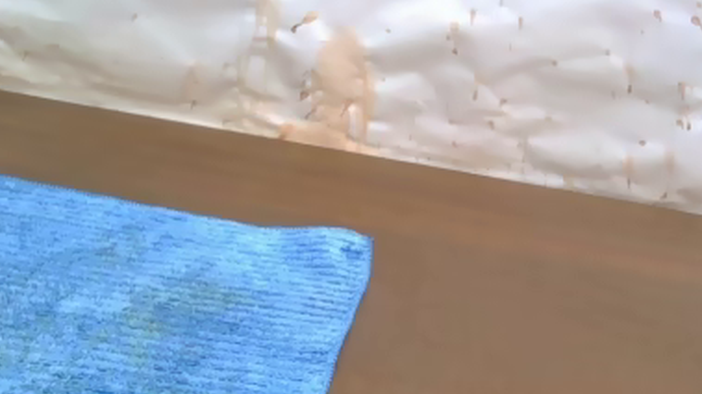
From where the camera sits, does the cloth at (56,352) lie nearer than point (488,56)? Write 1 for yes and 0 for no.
1
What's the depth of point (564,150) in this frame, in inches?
23.5 inches
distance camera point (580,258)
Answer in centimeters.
48.7 centimeters
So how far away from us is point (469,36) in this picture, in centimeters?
57.3 centimeters
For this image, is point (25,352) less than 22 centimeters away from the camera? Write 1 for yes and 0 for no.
0
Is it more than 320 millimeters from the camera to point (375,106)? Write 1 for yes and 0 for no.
1
